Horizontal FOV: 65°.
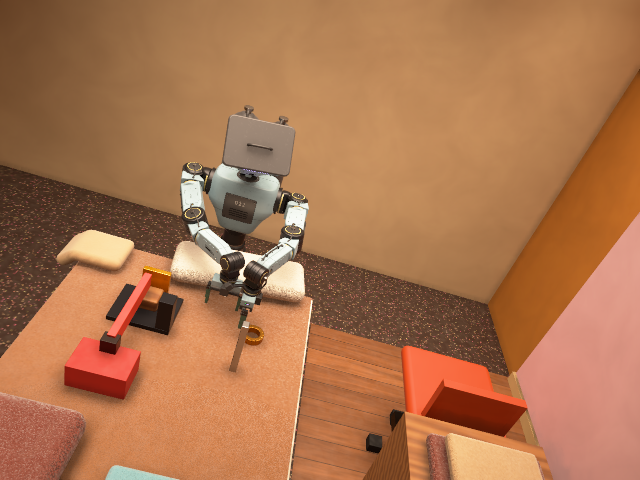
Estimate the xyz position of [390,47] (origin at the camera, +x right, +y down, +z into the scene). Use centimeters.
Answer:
(41.4, -113.2, 296.6)

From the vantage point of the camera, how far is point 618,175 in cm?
284.5

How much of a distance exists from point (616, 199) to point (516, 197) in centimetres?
70.9

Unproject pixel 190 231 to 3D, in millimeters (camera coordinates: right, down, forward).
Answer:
(-501, -33, 1953)

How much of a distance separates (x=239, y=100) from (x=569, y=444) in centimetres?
256.9

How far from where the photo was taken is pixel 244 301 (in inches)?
69.95

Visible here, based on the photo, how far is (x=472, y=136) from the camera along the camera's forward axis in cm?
322.6

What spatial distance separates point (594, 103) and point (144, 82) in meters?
2.781

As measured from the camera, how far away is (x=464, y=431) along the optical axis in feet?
6.591

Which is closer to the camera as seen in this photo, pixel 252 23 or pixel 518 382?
pixel 518 382

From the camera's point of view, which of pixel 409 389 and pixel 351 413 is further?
pixel 351 413

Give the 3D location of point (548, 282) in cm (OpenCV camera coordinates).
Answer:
(146.0, 27.2, 322.4)

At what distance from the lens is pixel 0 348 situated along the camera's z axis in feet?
8.003

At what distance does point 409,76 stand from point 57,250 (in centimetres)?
238.7

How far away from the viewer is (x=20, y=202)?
333.3 centimetres

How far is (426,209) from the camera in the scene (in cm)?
354.0

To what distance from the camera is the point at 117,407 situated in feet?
4.922

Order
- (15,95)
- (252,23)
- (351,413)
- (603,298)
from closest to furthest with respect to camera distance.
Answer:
(603,298) → (351,413) → (252,23) → (15,95)

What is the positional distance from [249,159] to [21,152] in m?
2.359

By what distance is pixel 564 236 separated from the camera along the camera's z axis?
10.481ft

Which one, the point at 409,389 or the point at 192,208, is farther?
the point at 409,389

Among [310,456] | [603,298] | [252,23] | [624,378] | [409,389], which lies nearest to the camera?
[624,378]

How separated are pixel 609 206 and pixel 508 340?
45.24 inches
